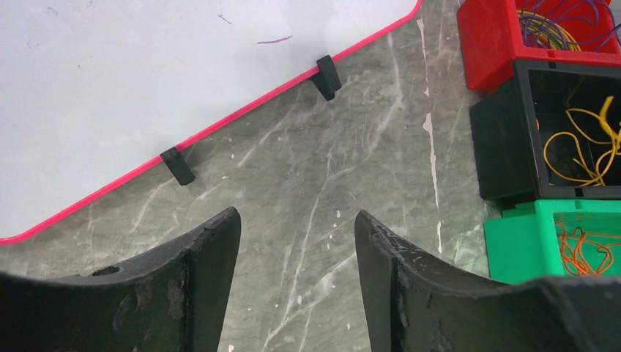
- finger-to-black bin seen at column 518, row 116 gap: 22.5 cm
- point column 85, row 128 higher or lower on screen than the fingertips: higher
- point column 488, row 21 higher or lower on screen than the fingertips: higher
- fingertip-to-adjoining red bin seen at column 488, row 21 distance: 29.3 cm
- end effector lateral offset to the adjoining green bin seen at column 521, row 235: right by 18.3 cm
